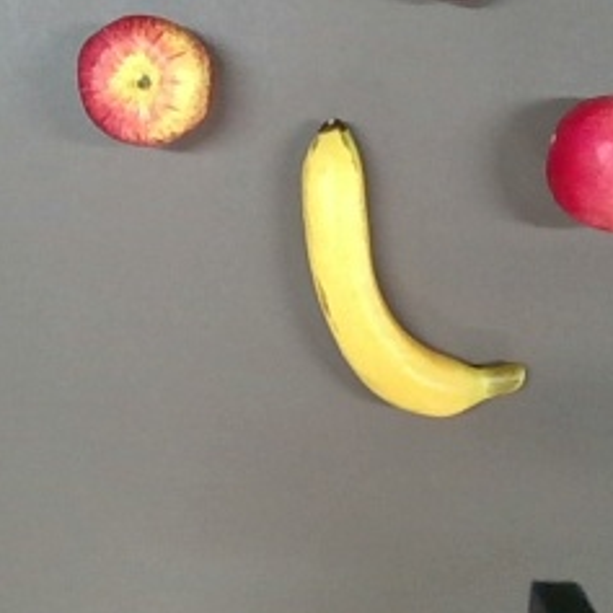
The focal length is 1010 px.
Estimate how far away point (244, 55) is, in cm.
58.8
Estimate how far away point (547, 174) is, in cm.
55.8
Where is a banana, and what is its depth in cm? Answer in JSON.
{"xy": [409, 373], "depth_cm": 57.5}
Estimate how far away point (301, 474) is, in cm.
62.6
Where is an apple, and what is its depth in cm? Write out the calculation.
Location: (146, 68)
Endpoints: (78, 81), (210, 81)
Span in the image = 210 − 78 = 132 px
Real span ≈ 7.0 cm
Depth = focal length × real span / span in the image = 1010 × 7.0 / 132 = 53.6 cm
